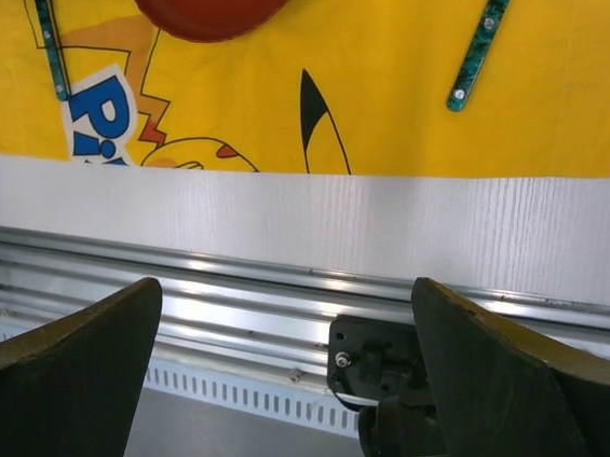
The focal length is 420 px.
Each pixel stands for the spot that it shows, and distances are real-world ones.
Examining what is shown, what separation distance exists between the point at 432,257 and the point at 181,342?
250 mm

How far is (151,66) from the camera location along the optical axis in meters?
0.35

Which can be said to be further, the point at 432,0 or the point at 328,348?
the point at 328,348

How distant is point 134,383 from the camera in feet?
0.40

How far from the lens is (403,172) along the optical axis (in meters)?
0.32

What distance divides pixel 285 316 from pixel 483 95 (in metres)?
0.23

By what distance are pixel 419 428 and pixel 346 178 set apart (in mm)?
182

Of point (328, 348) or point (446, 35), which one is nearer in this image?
point (446, 35)

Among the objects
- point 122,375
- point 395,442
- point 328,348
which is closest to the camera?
point 122,375

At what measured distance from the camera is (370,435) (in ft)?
0.79

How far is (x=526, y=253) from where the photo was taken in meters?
0.31

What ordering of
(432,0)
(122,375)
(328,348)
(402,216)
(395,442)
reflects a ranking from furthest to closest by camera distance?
(328,348) > (402,216) > (432,0) > (395,442) > (122,375)

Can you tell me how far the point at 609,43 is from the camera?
261mm

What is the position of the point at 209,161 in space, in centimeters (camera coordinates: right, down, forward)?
(-8.1, -5.7, 35.8)

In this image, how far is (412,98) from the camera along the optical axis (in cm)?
30.1

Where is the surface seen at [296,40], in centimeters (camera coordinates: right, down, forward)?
(-0.6, -14.1, 31.3)

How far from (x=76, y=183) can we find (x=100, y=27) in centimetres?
14.7

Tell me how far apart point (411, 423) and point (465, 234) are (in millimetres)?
149

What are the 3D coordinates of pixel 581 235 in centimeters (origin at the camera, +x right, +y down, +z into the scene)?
(19.2, 0.5, 29.5)

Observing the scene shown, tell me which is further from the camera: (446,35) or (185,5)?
(185,5)

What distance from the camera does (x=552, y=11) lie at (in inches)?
10.44

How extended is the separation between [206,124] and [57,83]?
0.506ft

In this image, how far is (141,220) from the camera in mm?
396
